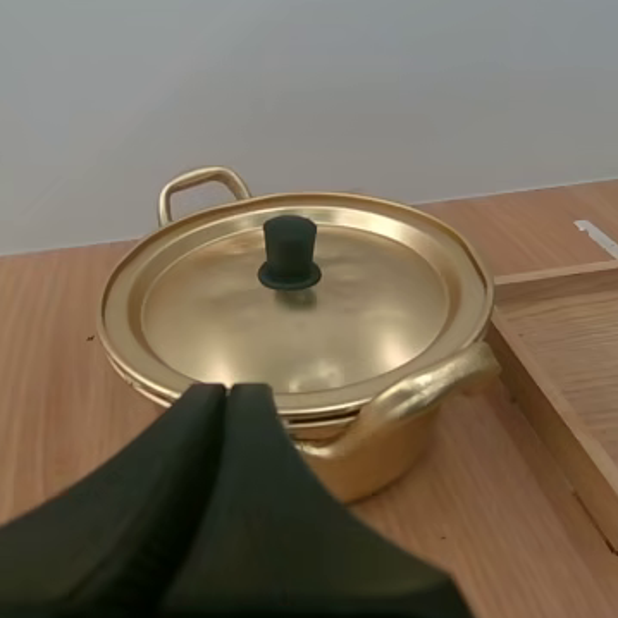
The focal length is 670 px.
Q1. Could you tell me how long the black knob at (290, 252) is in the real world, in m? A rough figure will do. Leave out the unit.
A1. 0.03

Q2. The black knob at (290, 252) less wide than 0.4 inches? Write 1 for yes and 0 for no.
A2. 0

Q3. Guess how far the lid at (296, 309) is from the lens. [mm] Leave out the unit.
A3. 274

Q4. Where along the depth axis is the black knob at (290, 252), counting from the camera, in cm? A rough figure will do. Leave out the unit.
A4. 28

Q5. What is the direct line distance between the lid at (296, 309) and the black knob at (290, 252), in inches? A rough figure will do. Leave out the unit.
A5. 1

